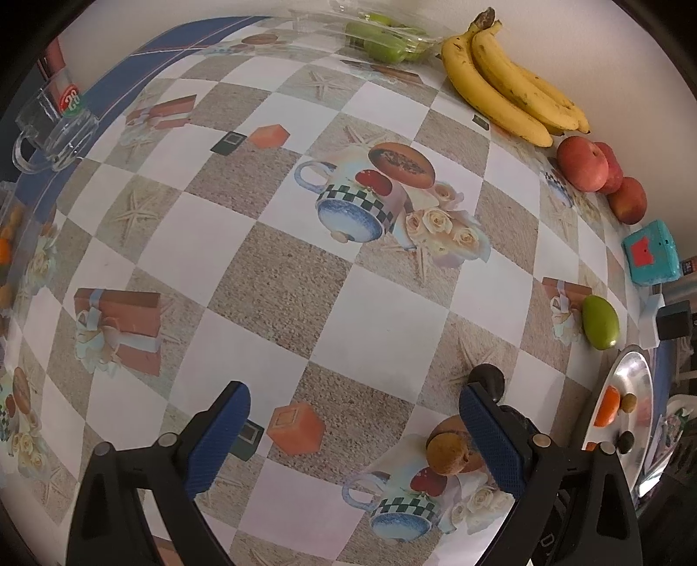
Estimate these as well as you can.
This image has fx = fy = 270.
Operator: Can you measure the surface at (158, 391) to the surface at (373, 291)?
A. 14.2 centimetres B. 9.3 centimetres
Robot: A.
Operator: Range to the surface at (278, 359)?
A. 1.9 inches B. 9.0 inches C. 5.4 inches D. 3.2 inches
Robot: C.
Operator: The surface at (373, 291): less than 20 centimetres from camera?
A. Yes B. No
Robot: A.
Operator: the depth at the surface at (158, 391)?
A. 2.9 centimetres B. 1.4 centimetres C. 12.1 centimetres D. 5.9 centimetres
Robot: C.
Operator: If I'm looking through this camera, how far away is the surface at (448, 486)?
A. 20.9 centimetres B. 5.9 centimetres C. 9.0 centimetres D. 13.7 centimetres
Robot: D.
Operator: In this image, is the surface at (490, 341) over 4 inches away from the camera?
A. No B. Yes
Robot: B.
